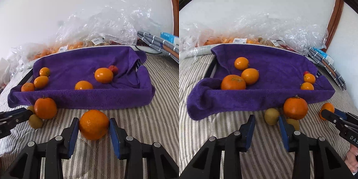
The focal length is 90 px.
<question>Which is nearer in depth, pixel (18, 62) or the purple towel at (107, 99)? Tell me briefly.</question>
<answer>Going with the purple towel at (107, 99).</answer>
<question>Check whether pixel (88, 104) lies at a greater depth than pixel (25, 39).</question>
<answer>nope</answer>
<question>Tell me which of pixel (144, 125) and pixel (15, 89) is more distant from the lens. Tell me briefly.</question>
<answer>Pixel (15, 89) is further.</answer>
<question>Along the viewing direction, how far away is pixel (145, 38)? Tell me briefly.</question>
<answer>Roughly 269 mm from the viewpoint.</answer>
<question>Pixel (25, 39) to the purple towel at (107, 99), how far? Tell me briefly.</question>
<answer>Estimated: 624 mm.</answer>
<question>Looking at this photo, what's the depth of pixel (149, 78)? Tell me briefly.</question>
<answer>141 mm or so.</answer>
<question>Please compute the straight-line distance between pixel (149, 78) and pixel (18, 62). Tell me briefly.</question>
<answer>Roughly 504 mm.</answer>
